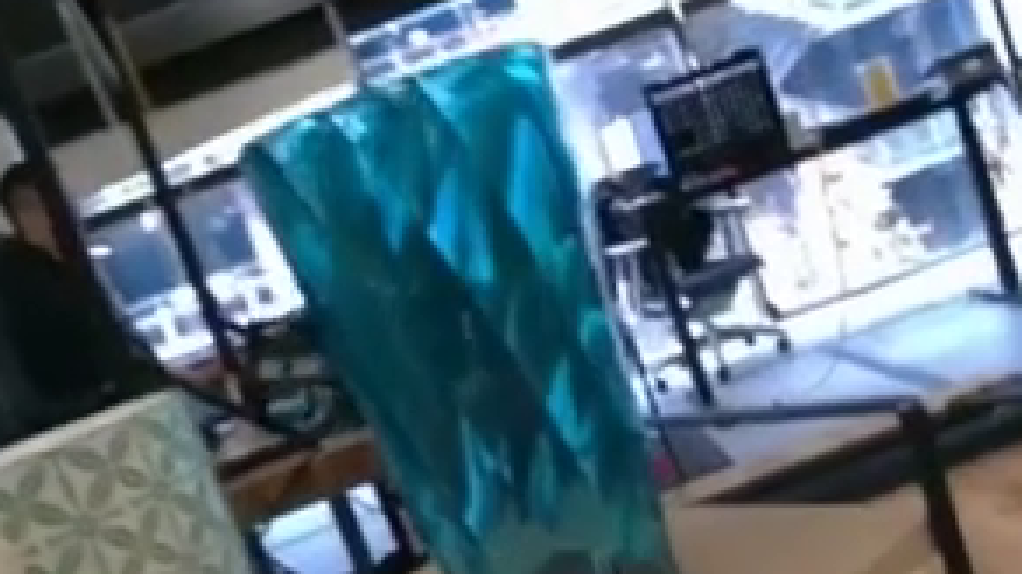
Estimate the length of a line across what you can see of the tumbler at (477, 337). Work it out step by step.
Physical size ≈ 7.5 cm
Edge pixels: (346, 393), (601, 285)
Apparent size = √((601 − 346)² + (393 − 285)²) = 277 px
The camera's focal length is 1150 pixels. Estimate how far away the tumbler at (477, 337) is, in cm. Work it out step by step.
Depth = focal length × physical size ÷ apparent size = 1150 × 7.5 ÷ 277 = 31.1 cm
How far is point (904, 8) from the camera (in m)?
4.745
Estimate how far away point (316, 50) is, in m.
4.851
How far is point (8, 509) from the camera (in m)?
0.230
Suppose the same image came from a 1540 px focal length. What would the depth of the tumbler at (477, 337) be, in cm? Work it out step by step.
Depth = focal length × physical size ÷ apparent size = 1540 × 7.5 ÷ 277 = 41.7 cm
